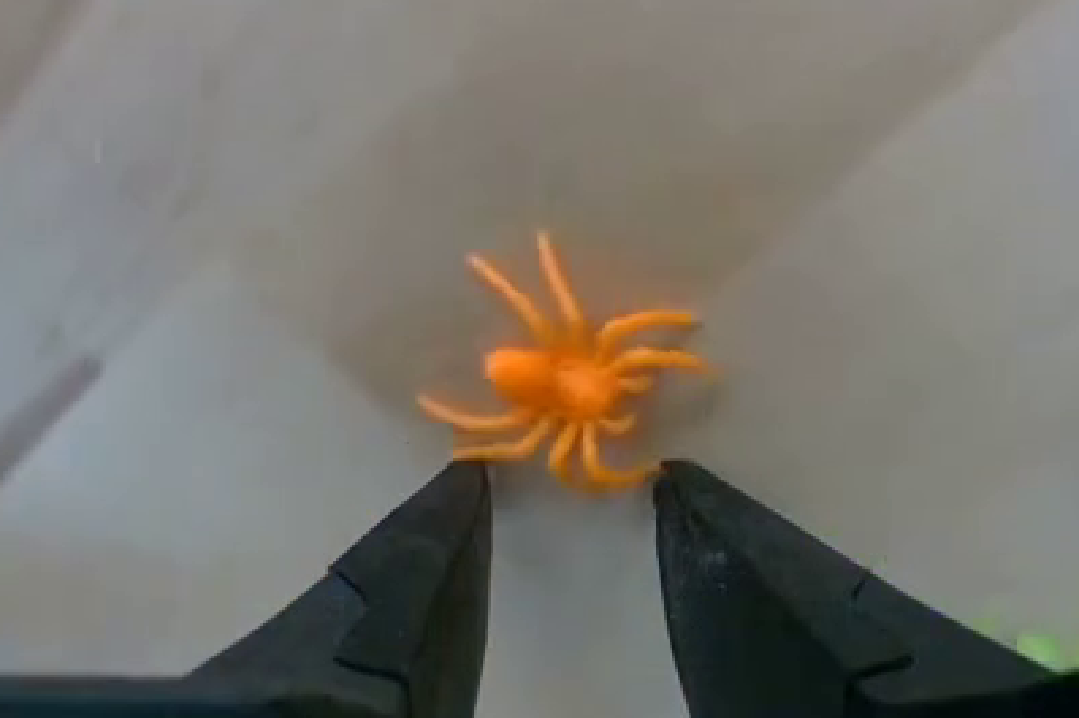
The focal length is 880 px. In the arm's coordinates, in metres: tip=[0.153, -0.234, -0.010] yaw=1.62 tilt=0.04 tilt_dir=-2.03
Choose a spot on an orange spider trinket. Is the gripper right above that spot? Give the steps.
Orange spider trinket: pixel (562, 375)
Going straight down, the gripper lands at: (581, 496)
Offset right in the image ≈ -0.003 m
Offset up in the image ≈ 0.017 m
Image right, in the arm's axes = (cos(yaw), sin(yaw)) = (cos(1.62), sin(1.62)) = (-0.049, 0.999)
Image up, in the arm's axes = (-sin(yaw), cos(yaw)) = (-0.999, -0.049)
Move = offset right · image right + offset up · image up = -0.003 · (-0.049, 0.999) + 0.017 · (-0.999, -0.049) = (-0.017, -0.004) m
Goal = tip + move = (0.153, -0.234) + (-0.017, -0.004) = (0.136, -0.238) m
Length of the move = √((-0.017)² + (-0.004)²) = 0.017 m
Lined up (within 0.02 m)? 0.017 < 0.02, so yes
